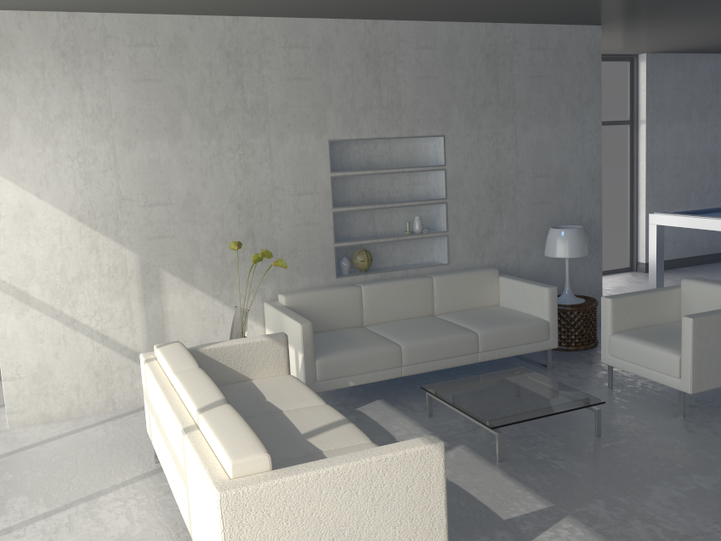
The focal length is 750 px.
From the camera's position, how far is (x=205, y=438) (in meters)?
2.80

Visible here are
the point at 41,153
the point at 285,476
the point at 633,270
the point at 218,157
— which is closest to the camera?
the point at 285,476

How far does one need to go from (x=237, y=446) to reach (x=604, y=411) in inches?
105

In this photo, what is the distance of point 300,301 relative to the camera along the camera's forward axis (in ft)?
16.8

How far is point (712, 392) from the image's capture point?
4.66 meters

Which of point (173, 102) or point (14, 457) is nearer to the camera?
point (14, 457)

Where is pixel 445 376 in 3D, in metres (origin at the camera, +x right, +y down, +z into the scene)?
(0.59, 0.74, 5.28)

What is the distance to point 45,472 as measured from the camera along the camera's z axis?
13.3 feet

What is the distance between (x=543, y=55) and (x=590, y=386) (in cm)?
265

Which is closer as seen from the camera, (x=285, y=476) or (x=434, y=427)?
(x=285, y=476)

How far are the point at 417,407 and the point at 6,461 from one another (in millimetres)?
2361

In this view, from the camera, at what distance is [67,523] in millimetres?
3462

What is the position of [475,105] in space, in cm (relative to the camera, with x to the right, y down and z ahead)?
(88, -126, 571)

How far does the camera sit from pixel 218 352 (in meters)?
4.12

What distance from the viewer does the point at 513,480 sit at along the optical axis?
363cm

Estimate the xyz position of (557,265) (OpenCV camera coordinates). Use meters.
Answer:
(1.63, -0.04, 6.20)

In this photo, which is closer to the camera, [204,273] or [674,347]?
[674,347]

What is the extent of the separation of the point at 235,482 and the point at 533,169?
427cm

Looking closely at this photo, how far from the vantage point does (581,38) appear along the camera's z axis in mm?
6007

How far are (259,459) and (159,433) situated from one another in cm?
127

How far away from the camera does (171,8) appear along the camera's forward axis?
4560 mm

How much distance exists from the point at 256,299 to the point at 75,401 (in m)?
1.32

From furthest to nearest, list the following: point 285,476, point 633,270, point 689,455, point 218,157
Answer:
point 633,270
point 218,157
point 689,455
point 285,476
